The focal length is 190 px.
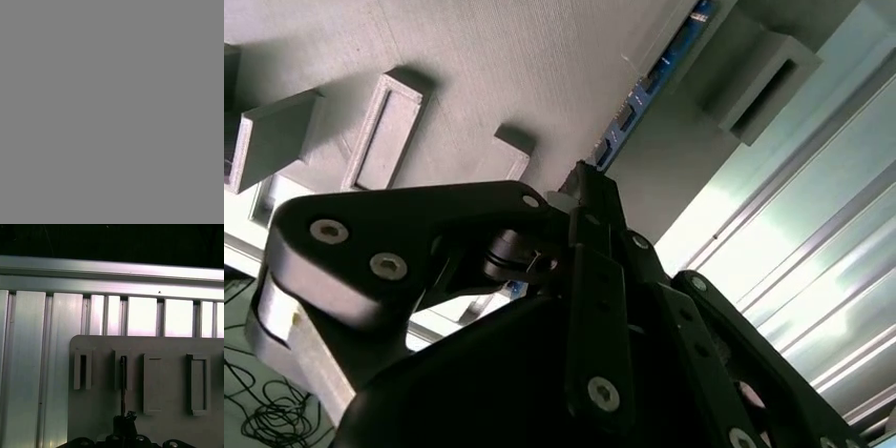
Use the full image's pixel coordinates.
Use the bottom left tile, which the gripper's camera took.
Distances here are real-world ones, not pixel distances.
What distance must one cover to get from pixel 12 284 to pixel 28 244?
93.8 cm

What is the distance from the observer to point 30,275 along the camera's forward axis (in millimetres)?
191

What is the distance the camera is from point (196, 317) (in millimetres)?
204

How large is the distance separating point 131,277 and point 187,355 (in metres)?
0.100

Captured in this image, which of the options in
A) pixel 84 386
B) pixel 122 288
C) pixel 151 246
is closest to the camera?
pixel 84 386

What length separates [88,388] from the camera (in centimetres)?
16.8

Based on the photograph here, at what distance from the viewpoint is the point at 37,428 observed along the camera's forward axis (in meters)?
0.186

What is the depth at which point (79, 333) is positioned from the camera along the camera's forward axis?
7.54 inches

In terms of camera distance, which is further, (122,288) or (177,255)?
(177,255)

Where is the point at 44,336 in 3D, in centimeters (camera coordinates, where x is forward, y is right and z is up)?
(18.9, -7.0, 0.0)

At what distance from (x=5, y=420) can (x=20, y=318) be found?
4.16 inches

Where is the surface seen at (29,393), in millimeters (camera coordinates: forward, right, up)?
(186, -85, -59)

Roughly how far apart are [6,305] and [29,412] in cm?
11.4

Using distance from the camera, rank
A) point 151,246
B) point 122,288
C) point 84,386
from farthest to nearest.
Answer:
1. point 151,246
2. point 122,288
3. point 84,386

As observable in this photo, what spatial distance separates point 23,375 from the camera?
0.186 meters

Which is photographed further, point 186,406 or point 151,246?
point 151,246

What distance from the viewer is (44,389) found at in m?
0.187

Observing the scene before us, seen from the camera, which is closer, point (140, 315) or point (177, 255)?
point (140, 315)

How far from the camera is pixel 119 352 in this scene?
176 millimetres

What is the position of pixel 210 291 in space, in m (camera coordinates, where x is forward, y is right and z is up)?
(0.204, 0.107, 0.048)

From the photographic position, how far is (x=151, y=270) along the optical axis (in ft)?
0.654

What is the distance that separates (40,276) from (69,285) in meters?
0.032

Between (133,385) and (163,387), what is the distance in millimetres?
32
